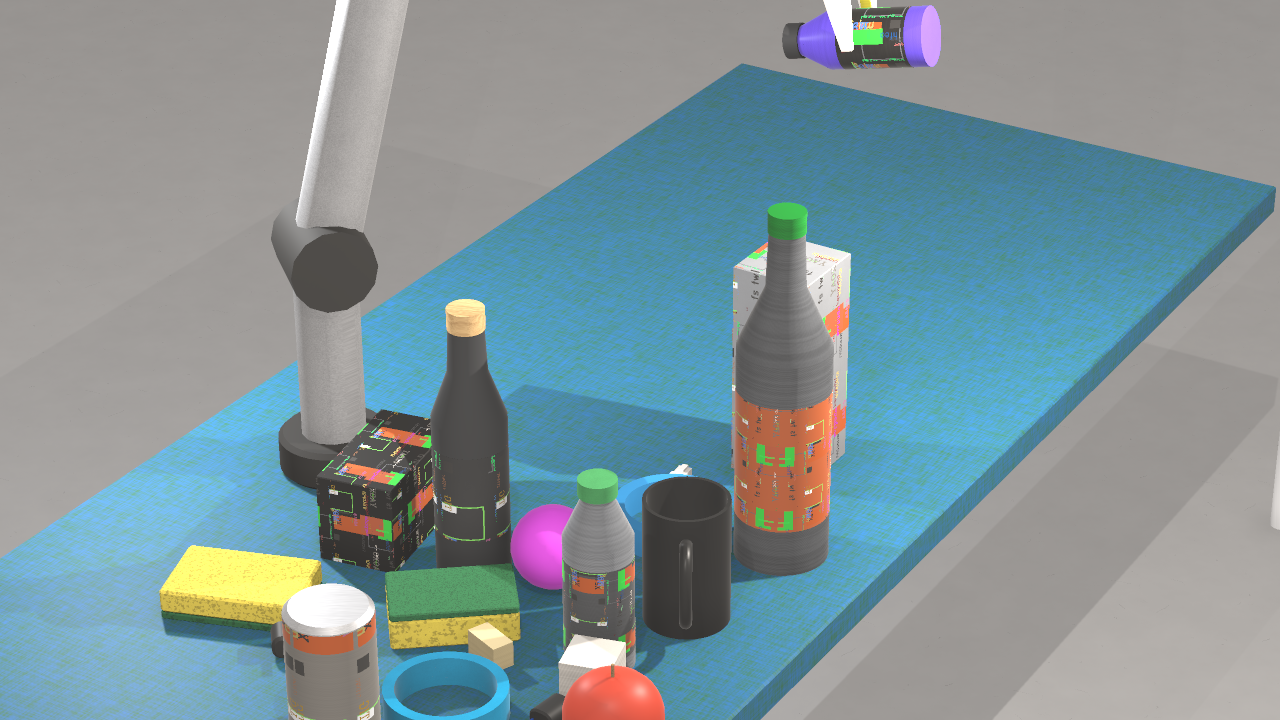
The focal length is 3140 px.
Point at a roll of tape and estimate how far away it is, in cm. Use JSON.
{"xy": [446, 674], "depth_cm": 234.4}
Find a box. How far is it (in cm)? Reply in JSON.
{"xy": [378, 494], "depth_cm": 245.5}
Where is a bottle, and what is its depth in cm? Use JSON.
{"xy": [599, 565], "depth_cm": 230.4}
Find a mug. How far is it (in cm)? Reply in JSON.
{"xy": [686, 557], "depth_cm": 233.9}
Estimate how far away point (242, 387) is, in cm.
423.8
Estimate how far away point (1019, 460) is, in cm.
269.0
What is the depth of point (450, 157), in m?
4.894
